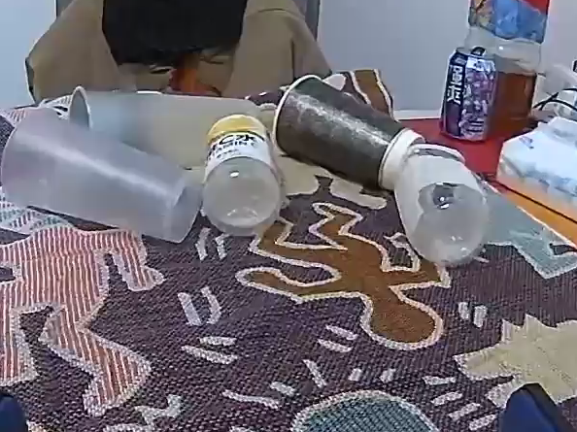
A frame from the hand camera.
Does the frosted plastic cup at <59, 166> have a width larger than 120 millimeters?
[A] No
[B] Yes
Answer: [A]
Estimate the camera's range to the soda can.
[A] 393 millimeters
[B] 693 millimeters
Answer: [B]
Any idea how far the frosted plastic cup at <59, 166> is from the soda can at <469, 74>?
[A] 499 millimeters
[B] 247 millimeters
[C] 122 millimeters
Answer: [A]
